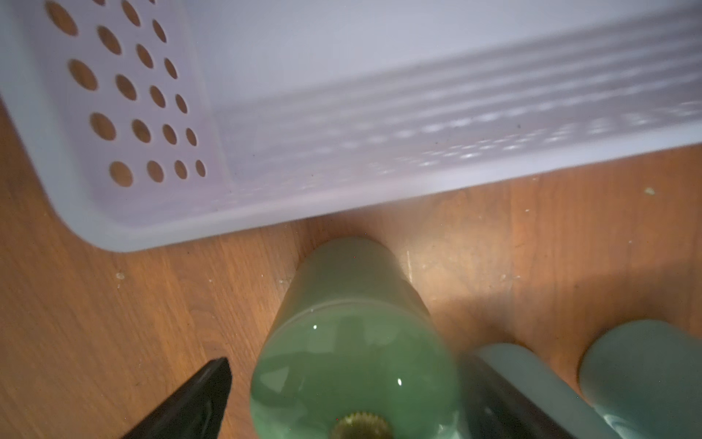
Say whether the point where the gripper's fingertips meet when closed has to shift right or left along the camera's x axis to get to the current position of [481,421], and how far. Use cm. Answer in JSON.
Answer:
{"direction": "right", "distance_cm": 4.4}

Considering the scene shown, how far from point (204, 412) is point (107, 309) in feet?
0.53

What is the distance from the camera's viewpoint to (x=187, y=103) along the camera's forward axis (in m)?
0.13

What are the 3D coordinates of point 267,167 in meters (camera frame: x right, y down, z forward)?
(-0.049, -0.033, 0.153)

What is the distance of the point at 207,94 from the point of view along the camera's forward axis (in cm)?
14.3

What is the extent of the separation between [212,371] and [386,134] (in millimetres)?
136

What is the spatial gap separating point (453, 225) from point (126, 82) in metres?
0.18

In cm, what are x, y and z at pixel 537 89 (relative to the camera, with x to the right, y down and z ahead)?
(11.0, -7.3, 14.1)

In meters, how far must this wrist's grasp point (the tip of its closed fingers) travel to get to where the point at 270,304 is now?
0.10

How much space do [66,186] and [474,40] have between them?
188 mm

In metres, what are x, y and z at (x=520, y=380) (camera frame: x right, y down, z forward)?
(0.109, 0.091, 0.153)

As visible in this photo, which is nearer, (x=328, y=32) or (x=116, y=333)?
(x=328, y=32)

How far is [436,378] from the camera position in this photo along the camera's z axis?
8.4 cm

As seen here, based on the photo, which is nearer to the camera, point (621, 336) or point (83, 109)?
point (83, 109)

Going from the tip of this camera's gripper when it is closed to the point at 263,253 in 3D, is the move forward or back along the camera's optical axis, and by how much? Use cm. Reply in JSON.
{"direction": "forward", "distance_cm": 7.2}

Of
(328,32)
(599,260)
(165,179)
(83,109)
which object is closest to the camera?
(83,109)

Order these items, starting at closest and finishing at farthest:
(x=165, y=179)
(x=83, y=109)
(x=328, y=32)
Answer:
(x=83, y=109)
(x=165, y=179)
(x=328, y=32)

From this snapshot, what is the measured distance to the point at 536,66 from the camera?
138mm

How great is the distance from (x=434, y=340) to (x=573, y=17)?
0.18m

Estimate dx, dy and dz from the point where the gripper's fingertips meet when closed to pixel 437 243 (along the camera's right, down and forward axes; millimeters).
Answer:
(61, -38, 70)

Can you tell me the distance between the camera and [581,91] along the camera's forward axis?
5.56 inches

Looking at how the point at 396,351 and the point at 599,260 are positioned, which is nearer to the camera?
the point at 396,351

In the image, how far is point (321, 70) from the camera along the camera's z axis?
0.459 feet

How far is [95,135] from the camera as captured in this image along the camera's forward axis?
0.264 ft

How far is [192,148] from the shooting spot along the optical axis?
127mm

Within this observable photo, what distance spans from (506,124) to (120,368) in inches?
12.41

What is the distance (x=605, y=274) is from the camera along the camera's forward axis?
169 millimetres
